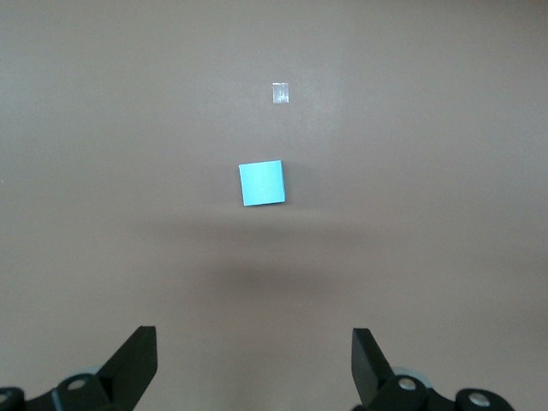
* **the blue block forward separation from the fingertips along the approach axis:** 35.1 cm.
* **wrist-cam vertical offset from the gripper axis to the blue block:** Up by 6.4 cm.
